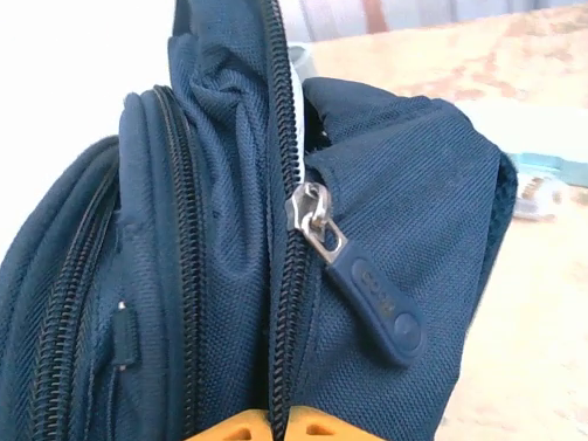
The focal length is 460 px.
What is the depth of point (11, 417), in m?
0.10
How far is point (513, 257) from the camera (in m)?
0.34
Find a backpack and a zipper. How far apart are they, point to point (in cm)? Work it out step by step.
Backpack: pixel (257, 248), depth ≈ 9.8 cm
Zipper: pixel (187, 192), depth ≈ 10.3 cm
Gap across the image ≈ 2.0 cm
Depth gap = 10.3 − 9.8 = 0.5 cm
Total distance = √(gap across the image² + depth gap²) = √(2.0² + 0.5²) = 2.1 cm
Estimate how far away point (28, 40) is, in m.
0.59
